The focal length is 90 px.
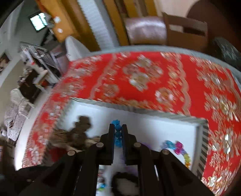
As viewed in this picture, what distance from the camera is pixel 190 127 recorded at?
0.133m

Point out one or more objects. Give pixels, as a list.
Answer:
- blue bead bracelet [118,132]

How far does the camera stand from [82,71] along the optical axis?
387mm

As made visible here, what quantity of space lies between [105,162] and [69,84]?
0.370 meters

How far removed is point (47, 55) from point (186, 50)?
7.604 ft

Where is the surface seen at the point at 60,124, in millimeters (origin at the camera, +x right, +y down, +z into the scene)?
(-152, 58, 212)

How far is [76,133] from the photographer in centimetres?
18.6

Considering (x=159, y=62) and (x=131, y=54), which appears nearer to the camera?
(x=159, y=62)

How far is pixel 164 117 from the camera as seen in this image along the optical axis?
15.0 cm

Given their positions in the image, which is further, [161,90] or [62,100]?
[62,100]

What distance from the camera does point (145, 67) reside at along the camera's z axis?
0.899 feet

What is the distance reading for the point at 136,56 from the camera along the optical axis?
0.324m

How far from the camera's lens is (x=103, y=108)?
21.2 centimetres

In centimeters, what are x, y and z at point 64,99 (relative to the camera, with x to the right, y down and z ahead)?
(-19.6, -1.4, 31.1)

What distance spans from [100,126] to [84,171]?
0.153m

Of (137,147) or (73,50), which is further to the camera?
(73,50)

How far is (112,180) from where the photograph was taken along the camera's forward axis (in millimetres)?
123

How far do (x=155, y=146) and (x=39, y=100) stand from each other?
3.158m
